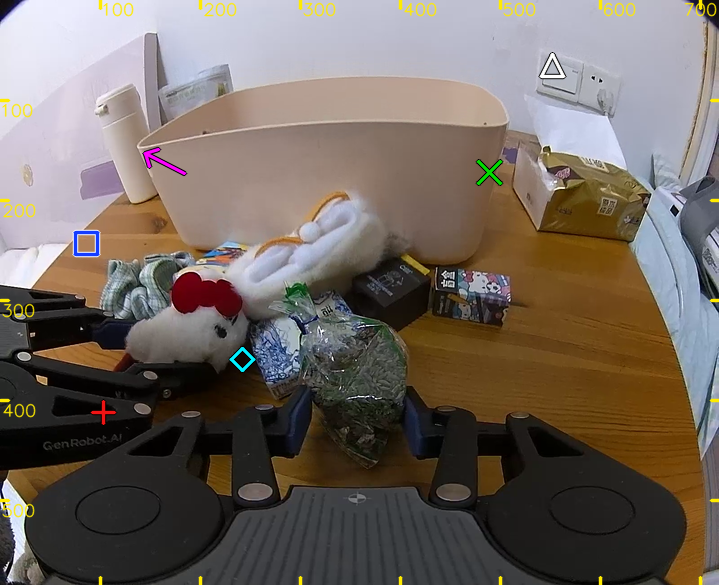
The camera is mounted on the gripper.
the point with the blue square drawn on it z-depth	34.8 cm
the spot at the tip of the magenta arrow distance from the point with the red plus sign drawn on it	20.5 cm
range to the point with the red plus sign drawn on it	9.2 cm
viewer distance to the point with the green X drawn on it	18.5 cm
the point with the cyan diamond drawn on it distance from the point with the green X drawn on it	19.8 cm
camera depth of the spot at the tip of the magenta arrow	19.8 cm
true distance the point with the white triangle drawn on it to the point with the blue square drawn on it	80.3 cm
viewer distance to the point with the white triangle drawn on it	39.0 cm
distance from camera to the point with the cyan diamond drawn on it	20.8 cm
